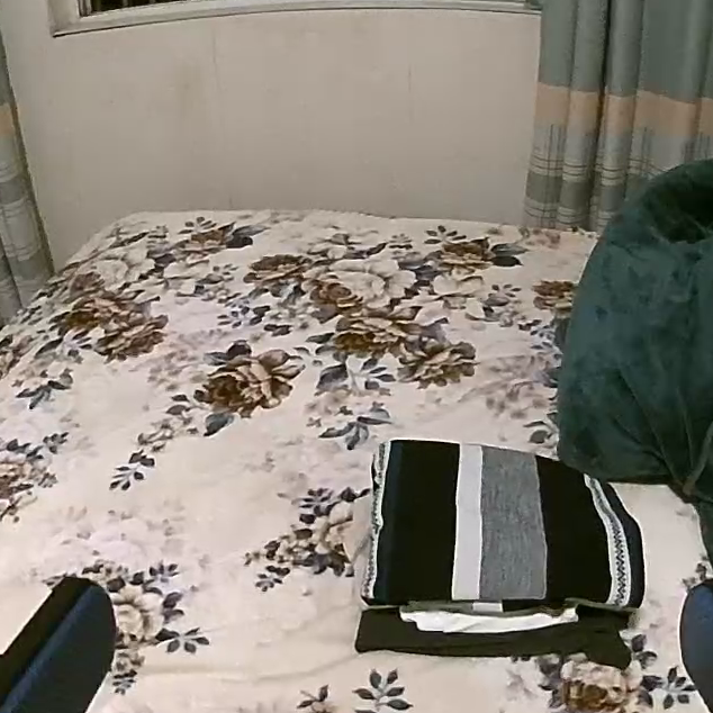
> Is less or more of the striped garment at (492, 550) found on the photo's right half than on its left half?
more
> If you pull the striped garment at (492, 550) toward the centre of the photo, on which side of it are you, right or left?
left
